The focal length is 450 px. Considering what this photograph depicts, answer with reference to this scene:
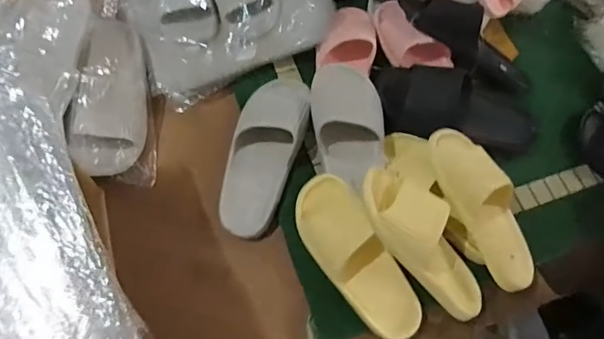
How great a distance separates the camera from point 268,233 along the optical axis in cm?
71.8

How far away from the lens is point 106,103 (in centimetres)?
68.6

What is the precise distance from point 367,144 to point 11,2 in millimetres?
578

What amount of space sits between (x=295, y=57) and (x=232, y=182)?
28.6cm

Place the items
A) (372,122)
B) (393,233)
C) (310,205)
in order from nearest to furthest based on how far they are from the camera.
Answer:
(393,233), (310,205), (372,122)

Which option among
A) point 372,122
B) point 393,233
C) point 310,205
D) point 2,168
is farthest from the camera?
point 372,122

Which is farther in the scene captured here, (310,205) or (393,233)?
(310,205)

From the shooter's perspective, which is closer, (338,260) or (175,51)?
(338,260)

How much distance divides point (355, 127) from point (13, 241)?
0.47 metres

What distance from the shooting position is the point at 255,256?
715 mm

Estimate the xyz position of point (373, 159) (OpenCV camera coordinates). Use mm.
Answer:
(114, -16, 717)

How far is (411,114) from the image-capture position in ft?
2.41

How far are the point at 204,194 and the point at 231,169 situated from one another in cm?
6.7

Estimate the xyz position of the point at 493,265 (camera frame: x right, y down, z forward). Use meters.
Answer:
(0.280, 0.141, 0.653)

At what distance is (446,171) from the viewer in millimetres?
666

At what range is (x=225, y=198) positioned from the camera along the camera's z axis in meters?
0.71

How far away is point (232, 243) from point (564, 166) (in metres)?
0.59

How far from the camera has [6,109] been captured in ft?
1.58

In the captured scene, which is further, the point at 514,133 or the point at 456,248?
the point at 514,133

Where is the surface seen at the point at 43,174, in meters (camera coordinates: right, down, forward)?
(-0.257, 0.005, 0.454)

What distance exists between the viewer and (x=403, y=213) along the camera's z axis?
60.2cm

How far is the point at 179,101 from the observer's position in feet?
2.60

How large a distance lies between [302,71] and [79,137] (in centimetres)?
38.8
